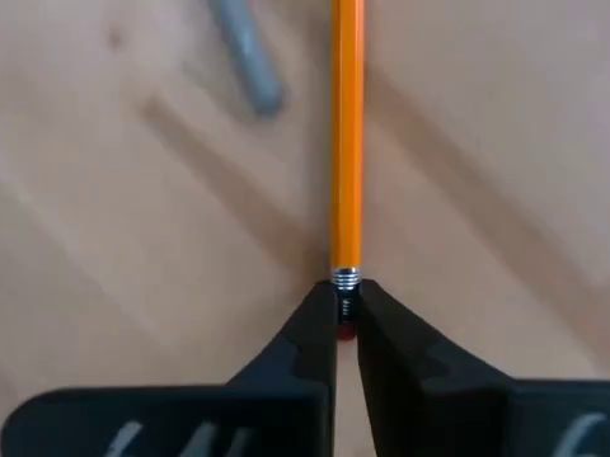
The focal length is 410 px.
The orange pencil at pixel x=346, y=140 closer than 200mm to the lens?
yes
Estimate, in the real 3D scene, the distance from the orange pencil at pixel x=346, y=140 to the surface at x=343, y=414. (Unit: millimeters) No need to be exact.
77mm
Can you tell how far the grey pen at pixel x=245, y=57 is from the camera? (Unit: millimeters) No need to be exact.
104mm
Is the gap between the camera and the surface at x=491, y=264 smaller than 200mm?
yes
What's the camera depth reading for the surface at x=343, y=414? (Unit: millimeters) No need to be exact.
118mm
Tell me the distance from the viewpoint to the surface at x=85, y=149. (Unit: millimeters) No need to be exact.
115mm
